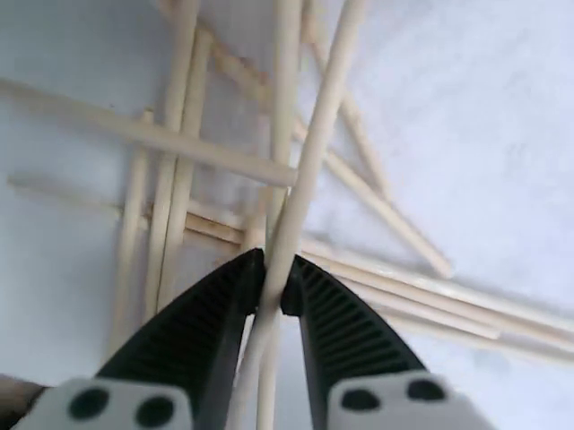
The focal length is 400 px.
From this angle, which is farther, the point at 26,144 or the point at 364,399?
the point at 26,144

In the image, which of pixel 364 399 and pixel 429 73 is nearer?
pixel 364 399

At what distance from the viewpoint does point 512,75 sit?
0.414 feet

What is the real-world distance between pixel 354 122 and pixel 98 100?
0.288ft

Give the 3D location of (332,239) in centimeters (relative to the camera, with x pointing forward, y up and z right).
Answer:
(15.3, -0.9, 1.4)

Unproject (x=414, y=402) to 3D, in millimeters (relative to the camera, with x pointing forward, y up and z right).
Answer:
(75, -35, 22)

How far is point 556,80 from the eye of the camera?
0.126 metres

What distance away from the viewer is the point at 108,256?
0.531ft

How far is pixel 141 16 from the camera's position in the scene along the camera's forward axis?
5.06 inches

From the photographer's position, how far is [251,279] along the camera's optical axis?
12.3 cm

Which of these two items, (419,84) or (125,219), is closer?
(419,84)

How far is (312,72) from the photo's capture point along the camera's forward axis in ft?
0.424

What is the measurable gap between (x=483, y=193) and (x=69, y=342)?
7.19 inches

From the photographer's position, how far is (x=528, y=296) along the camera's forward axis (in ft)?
0.518

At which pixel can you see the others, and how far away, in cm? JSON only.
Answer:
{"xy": [176, 151], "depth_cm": 14.3}

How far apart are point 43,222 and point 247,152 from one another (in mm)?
86

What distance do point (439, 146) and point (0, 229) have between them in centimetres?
16.9

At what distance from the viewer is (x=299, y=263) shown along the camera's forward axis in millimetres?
131
